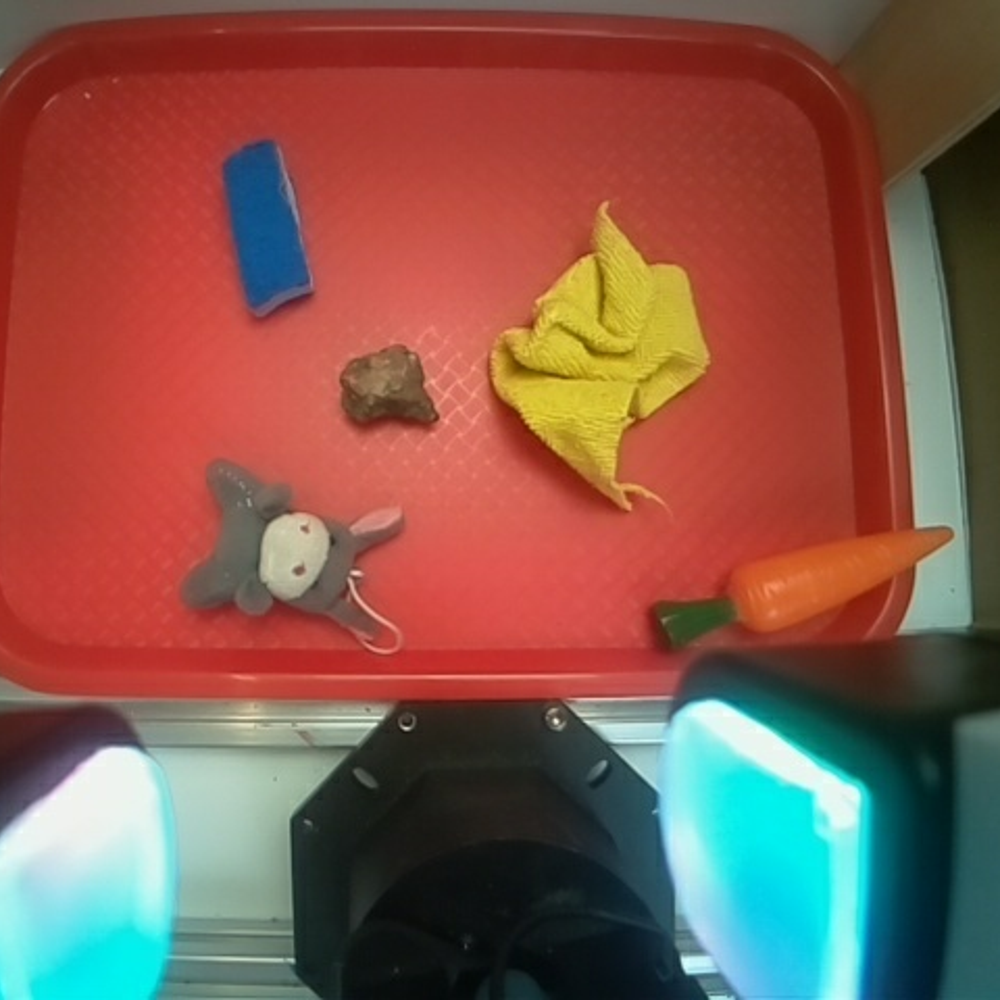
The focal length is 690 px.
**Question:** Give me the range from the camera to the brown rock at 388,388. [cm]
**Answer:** 29.6 cm

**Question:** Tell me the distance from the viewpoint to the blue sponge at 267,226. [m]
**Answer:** 0.310 m

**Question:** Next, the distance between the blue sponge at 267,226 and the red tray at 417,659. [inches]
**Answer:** 8.1 in

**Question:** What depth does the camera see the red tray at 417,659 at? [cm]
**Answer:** 29.5 cm

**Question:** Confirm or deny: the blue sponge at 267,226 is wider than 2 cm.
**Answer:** Yep

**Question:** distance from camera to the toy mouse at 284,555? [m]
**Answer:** 0.279 m

